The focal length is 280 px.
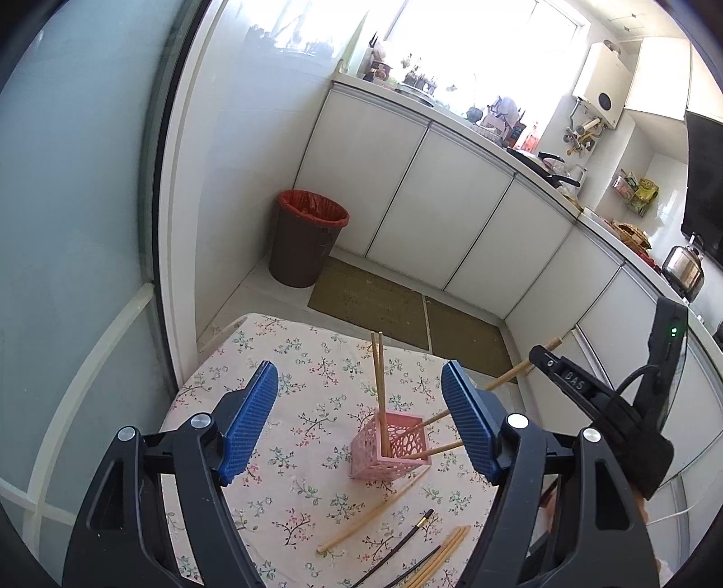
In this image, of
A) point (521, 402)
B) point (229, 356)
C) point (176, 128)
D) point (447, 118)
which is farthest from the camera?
point (521, 402)

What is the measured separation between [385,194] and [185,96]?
97.1 cm

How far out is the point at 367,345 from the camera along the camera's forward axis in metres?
0.548

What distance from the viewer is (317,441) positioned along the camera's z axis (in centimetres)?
36.9

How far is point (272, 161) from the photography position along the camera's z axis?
2.339 ft

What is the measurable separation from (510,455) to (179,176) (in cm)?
28.9

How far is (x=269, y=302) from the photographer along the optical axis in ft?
3.012

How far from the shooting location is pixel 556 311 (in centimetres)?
98.3

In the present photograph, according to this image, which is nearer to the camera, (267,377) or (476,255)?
(267,377)

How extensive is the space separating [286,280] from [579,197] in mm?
1721

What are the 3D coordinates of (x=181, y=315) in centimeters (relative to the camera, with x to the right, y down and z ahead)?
(-23.3, 2.5, 30.6)

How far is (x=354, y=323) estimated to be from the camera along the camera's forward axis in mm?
999

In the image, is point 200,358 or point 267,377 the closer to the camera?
point 267,377

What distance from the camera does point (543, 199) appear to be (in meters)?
0.955

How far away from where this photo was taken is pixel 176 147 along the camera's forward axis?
0.167 metres

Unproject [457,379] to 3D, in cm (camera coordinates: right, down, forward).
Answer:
(3.8, 3.3, 10.3)

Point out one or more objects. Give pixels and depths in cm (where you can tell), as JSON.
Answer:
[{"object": "white cabinets", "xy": [452, 217], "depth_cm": 107.0}, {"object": "red liner", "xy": [305, 203]}, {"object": "pink basket", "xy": [390, 457]}, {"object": "desk", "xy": [280, 457], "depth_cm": 32.7}]

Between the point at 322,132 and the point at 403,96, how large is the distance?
33.5cm
